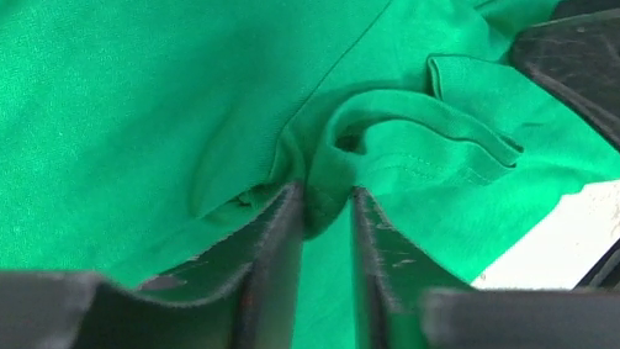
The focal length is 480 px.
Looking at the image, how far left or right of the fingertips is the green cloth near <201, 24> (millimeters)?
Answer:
left 38 mm
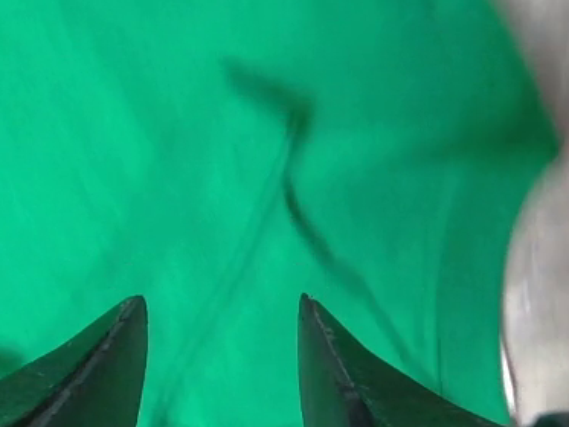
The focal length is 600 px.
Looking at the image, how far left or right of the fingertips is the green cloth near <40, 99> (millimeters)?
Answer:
left 70 mm
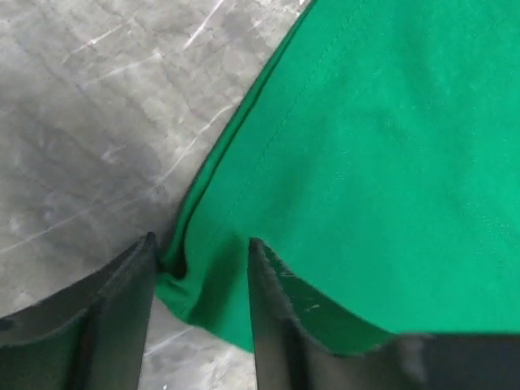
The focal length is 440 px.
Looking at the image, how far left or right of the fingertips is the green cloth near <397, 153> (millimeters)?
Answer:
right 80 mm
